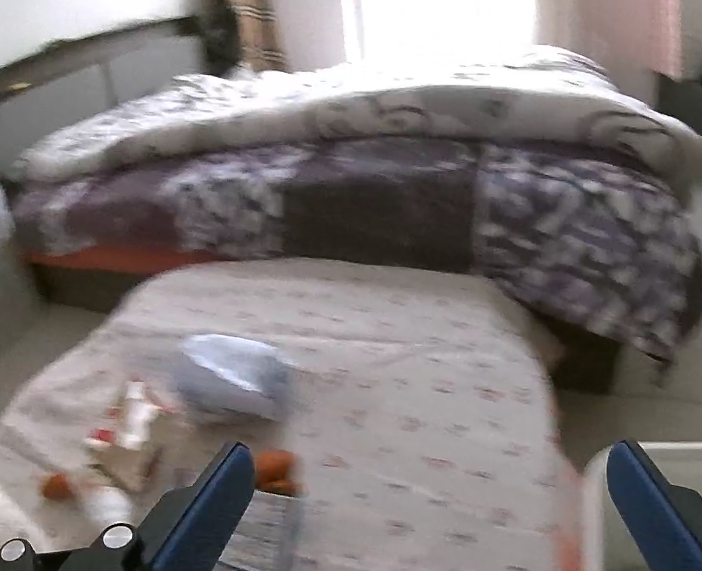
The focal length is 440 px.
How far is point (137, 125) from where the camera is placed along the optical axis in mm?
1506

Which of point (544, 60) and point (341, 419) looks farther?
point (544, 60)

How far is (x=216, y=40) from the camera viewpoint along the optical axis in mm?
2147

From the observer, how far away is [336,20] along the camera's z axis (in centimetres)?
233.8

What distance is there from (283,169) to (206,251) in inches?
7.43

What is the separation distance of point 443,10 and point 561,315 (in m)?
2.365

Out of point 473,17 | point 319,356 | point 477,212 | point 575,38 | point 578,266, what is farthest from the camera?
point 473,17

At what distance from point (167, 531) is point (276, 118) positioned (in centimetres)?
74.8

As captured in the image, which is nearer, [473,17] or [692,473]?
[692,473]

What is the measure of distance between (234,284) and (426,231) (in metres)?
0.241

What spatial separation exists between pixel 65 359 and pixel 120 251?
14.38 inches

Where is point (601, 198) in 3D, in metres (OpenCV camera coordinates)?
(0.270, -0.102, 0.416)

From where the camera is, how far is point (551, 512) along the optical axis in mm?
223

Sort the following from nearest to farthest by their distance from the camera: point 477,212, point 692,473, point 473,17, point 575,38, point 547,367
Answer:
point 692,473, point 477,212, point 547,367, point 575,38, point 473,17

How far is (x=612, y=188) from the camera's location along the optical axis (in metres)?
0.419

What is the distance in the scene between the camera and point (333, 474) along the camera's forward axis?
0.944ft

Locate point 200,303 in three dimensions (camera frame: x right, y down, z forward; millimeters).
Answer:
(-184, 19, 506)

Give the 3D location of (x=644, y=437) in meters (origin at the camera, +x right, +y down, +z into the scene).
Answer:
(0.426, 0.220, 0.505)

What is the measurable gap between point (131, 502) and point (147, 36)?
2.316 m

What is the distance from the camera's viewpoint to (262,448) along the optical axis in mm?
319

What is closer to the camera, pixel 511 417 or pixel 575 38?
pixel 511 417

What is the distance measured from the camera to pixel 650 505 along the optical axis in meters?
0.067

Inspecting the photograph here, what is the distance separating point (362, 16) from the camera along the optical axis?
7.617 ft
